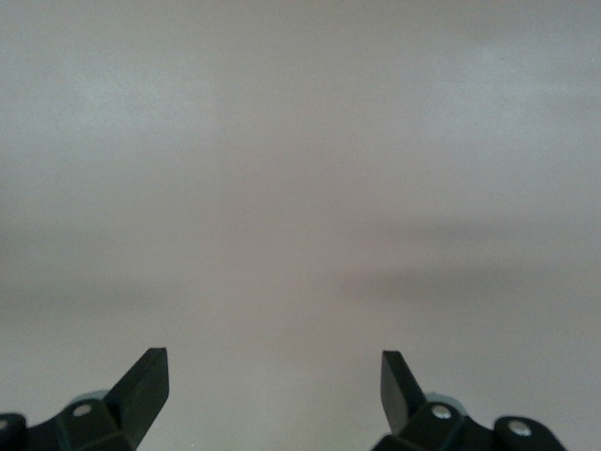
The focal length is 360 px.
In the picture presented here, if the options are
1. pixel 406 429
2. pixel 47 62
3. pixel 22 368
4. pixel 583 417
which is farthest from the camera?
pixel 583 417

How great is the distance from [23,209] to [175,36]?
326 mm

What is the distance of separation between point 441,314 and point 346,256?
17.5cm

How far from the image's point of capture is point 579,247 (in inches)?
21.38

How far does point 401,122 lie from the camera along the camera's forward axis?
0.503m

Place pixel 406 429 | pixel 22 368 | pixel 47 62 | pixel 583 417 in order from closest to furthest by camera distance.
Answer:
pixel 406 429 < pixel 47 62 < pixel 22 368 < pixel 583 417

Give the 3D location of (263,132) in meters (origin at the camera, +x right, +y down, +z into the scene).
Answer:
(-0.054, -0.130, 0.501)

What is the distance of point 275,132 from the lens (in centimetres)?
50.1

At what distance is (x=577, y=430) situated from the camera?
0.601 metres

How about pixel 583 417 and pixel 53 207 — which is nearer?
pixel 53 207

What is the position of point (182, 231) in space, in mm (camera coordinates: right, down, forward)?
(-174, 7, 525)

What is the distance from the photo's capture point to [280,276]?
1.775 feet

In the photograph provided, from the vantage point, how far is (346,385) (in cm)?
57.8

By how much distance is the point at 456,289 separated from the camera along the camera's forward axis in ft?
1.807

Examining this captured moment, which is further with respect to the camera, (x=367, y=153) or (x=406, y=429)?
(x=367, y=153)

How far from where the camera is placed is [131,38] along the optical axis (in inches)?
18.67

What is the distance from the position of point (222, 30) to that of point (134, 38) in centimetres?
11.6

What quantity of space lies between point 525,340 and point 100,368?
669 millimetres

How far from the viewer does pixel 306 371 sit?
0.571 m

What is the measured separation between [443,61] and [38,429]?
1.795ft

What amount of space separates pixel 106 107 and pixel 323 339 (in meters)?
0.456

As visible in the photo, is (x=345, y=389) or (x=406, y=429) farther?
(x=345, y=389)

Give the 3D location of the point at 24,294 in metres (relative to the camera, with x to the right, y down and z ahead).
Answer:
(-0.415, 0.101, 0.537)
